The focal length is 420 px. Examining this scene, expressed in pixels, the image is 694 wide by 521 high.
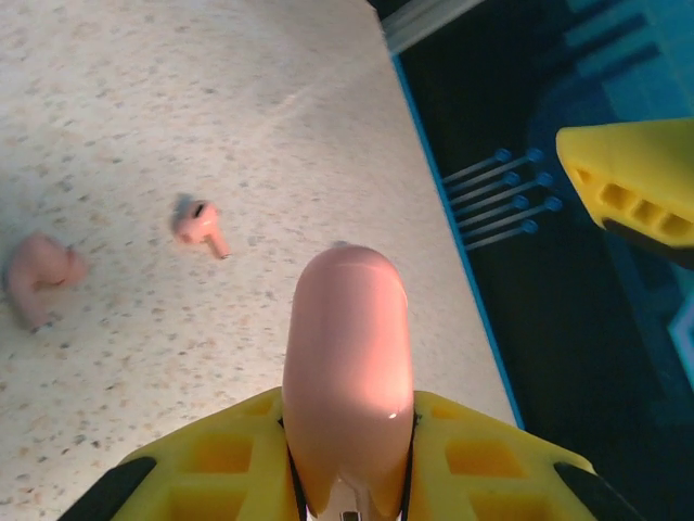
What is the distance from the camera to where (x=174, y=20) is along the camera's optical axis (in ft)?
0.81

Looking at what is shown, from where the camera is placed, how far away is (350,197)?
0.36m

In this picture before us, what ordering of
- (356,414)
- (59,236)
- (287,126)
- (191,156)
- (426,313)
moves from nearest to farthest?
(356,414), (59,236), (191,156), (287,126), (426,313)

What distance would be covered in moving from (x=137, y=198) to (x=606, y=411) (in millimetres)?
602

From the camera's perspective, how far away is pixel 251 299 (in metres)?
0.23

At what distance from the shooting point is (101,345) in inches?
6.09

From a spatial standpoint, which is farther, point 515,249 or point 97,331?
point 515,249

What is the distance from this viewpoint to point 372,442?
61 mm

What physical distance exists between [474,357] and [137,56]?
43.5cm

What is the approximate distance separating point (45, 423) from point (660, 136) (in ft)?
0.79

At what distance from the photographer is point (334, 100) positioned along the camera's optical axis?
0.40 meters

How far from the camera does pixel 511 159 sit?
0.60 metres

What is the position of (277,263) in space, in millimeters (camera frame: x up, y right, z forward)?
(-2, -42, 254)

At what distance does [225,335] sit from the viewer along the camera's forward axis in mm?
203

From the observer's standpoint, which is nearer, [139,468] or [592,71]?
[139,468]

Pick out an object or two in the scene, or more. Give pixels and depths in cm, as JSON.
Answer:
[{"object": "smooth pink case", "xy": [347, 369], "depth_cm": 6.2}, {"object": "tiny pink earbud", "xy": [198, 223], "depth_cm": 19.8}]

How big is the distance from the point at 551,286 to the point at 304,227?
1.399ft

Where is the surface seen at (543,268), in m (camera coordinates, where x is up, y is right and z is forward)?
(-0.012, 0.273, 0.582)
